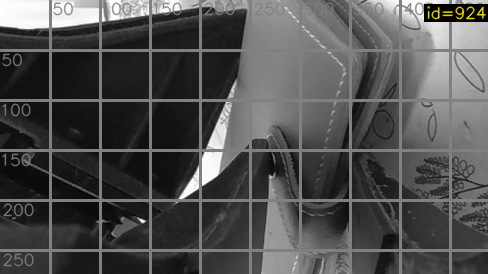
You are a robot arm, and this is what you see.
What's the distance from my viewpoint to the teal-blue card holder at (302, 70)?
13 cm.
